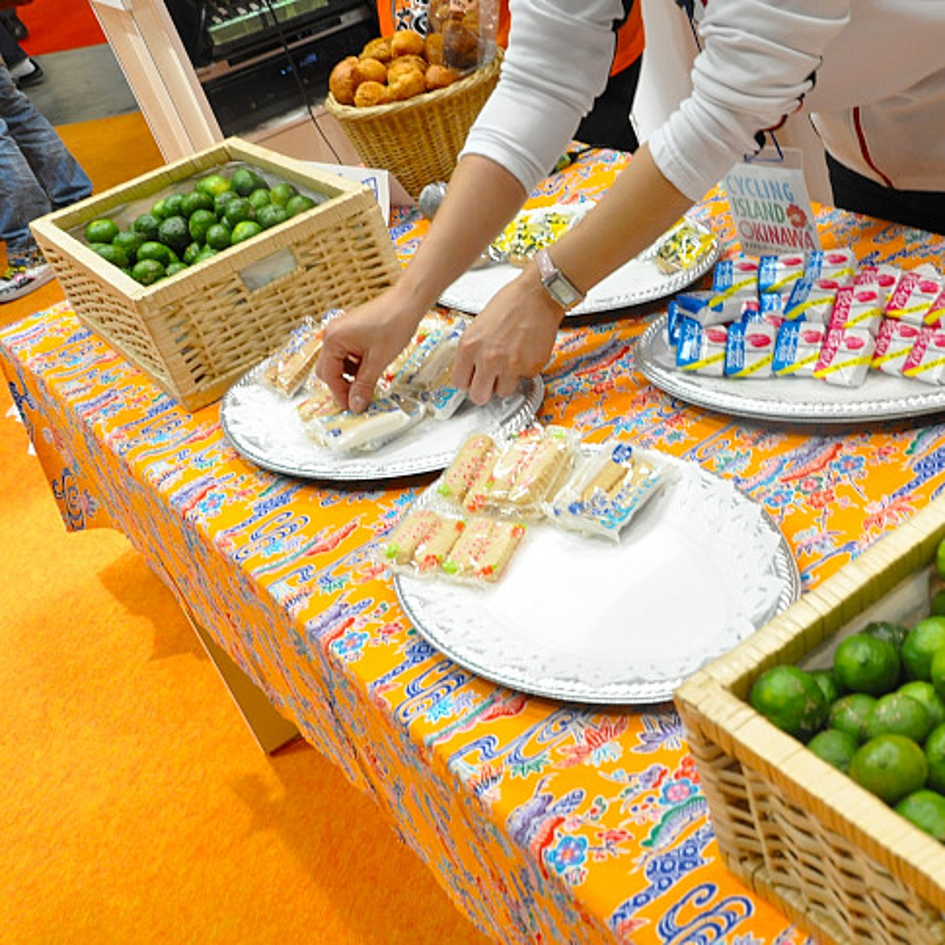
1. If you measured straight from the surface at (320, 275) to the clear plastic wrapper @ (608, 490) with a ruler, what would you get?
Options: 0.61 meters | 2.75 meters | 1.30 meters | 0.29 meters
0.61 meters
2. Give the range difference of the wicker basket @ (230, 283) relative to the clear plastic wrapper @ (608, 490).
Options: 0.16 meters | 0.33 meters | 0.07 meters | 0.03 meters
0.33 meters
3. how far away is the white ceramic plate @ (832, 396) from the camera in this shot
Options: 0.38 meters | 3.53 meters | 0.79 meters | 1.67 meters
1.67 meters
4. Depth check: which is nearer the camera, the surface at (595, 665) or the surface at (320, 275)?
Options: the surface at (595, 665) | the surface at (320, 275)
the surface at (595, 665)
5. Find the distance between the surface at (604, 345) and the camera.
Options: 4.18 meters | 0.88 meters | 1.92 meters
1.92 meters
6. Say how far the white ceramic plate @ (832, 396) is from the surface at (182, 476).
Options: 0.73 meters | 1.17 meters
0.73 meters
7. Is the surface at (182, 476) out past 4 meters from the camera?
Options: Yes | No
No
